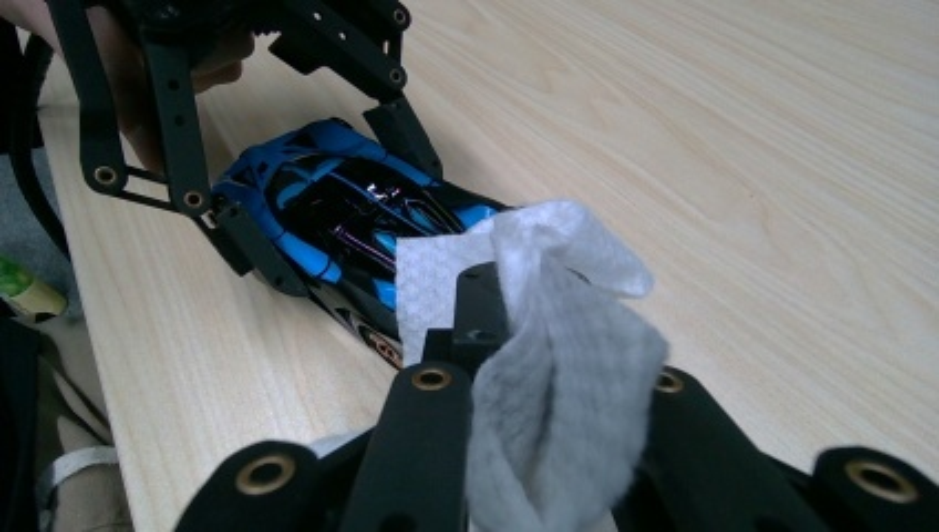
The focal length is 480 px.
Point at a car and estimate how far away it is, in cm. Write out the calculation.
Location: (333, 196)
Endpoints: (303, 281), (389, 152)
Size in the image = sqrt((389 - 303)^2 + (281 - 152)^2) = 155 px
Actual size: about 6.0 cm
Distance from the camera = focal length * actual size / size in the image = 480 * 6.0 / 155 = 18.6 cm
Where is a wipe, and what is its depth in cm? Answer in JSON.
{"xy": [561, 386], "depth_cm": 7.7}
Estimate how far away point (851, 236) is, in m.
0.19
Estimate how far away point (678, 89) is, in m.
0.26
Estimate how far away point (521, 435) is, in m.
0.07
